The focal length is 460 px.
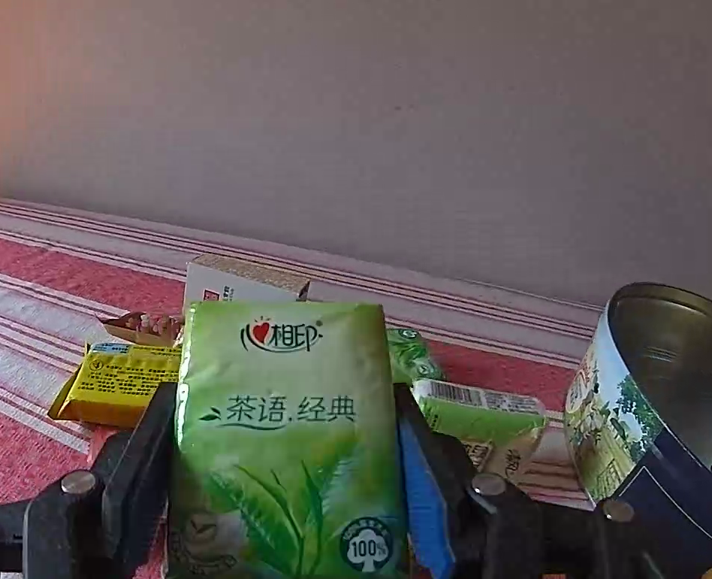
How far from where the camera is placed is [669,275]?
0.407 m

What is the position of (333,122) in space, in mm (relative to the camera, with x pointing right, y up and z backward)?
(-16, 142, -375)

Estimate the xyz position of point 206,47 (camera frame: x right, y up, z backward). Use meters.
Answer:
(-0.125, 0.212, -0.349)

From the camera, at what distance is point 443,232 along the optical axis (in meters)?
0.413

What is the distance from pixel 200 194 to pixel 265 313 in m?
0.343

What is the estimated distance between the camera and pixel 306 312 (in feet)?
0.372

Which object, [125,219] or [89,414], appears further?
[125,219]

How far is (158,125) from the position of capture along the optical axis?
1.267 ft

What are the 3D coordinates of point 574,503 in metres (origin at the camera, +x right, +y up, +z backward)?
(0.124, -0.115, -0.214)

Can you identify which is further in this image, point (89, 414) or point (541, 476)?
point (541, 476)

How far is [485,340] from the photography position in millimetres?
340

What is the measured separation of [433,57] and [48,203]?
0.436 meters

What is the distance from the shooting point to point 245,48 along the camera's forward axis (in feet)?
1.141

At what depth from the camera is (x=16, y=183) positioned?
427 millimetres

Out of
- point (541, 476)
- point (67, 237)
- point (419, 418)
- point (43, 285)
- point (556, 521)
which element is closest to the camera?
point (556, 521)

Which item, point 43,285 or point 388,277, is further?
point 388,277

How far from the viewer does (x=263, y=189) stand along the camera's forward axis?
1.339 feet

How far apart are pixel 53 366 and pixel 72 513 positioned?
0.711 feet

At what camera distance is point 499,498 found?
0.250 feet

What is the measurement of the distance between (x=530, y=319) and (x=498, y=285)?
62 millimetres

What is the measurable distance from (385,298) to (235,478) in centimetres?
28.7

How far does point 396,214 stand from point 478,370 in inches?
6.50

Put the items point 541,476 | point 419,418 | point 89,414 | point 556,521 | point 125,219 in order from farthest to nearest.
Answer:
point 125,219 → point 541,476 → point 89,414 → point 419,418 → point 556,521
